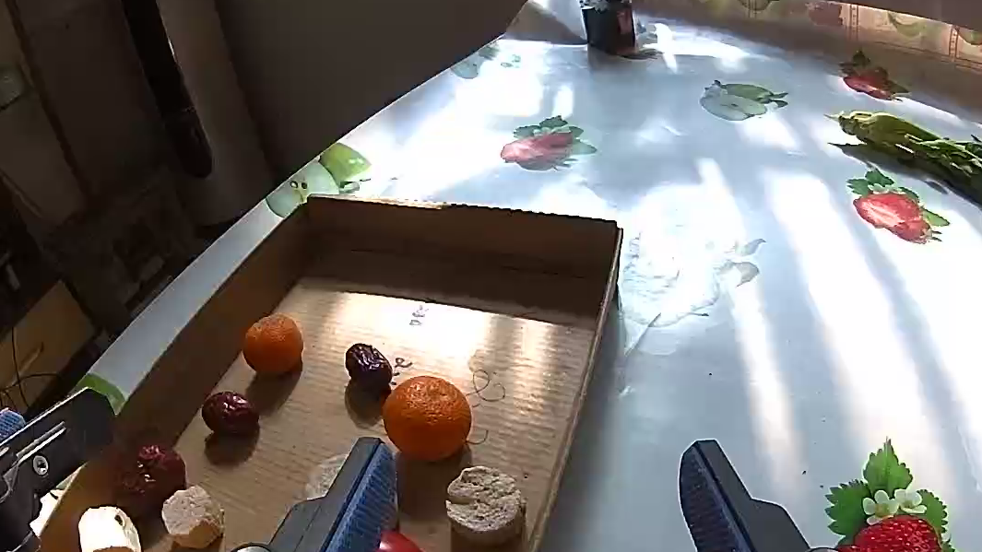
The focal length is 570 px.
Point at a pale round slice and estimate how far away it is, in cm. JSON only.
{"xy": [484, 501], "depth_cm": 19.0}
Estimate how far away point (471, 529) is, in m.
0.183
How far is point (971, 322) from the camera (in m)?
0.244
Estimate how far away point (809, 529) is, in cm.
18.4
